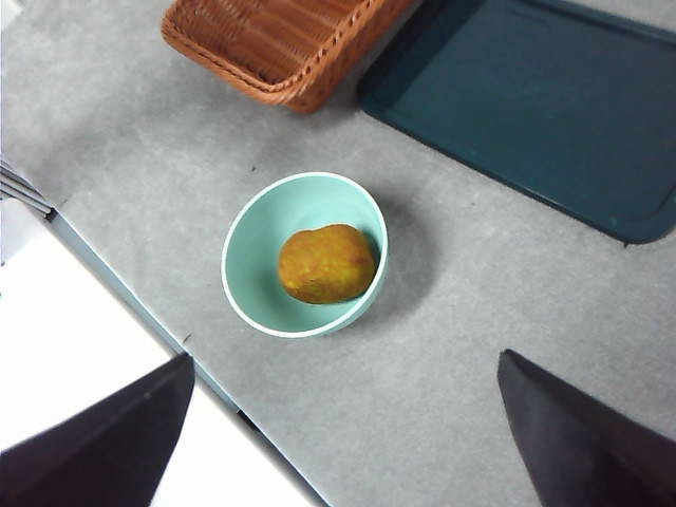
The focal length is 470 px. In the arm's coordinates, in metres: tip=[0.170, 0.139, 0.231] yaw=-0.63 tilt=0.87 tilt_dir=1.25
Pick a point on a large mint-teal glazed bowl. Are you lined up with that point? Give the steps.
Large mint-teal glazed bowl: pixel (250, 277)
Going straight down, the gripper lands at: (454, 434)
Error right in the picture ≈ -0.134 m
Error up in the picture ≈ 0.108 m
Picture right, in the arm's axes = (cos(yaw), sin(yaw)) = (cos(-0.63), sin(-0.63)) = (0.808, -0.589)
Picture up, in the arm's axes = (-sin(yaw), cos(yaw)) = (0.589, 0.808)
Move = error right × picture right + error up × picture up = -0.134 × (0.808, -0.589) + 0.108 × (0.589, 0.808) = (-0.045, 0.166) m
Target = tip + move = (0.170, 0.139) + (-0.045, 0.166) = (0.125, 0.305) m
Distance to move = √((-0.045)² + 0.166²) = 0.172 m
Lined up (within 0.02 m)? 0.172 ≥ 0.02, so no
